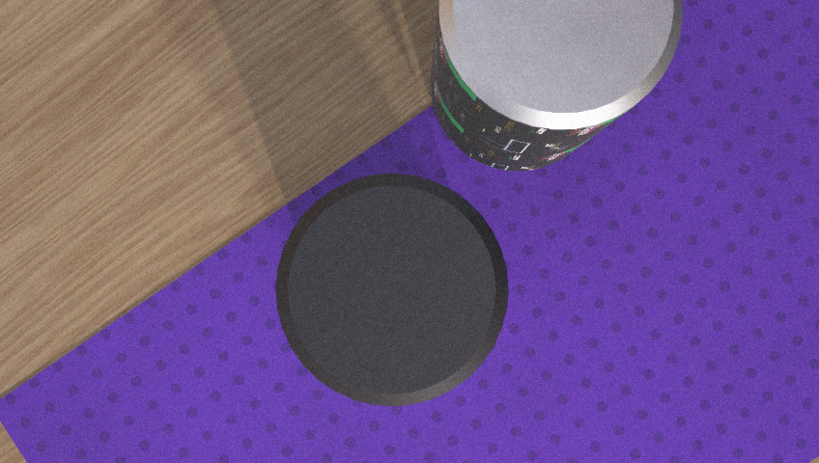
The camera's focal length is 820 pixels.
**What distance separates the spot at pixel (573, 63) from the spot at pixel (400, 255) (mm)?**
78 mm.

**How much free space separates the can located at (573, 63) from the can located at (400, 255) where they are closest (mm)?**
29 mm.

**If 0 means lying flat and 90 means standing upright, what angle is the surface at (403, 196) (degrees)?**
0°.

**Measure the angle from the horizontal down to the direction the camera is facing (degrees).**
87°.

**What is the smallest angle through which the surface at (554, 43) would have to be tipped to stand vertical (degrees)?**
90°.

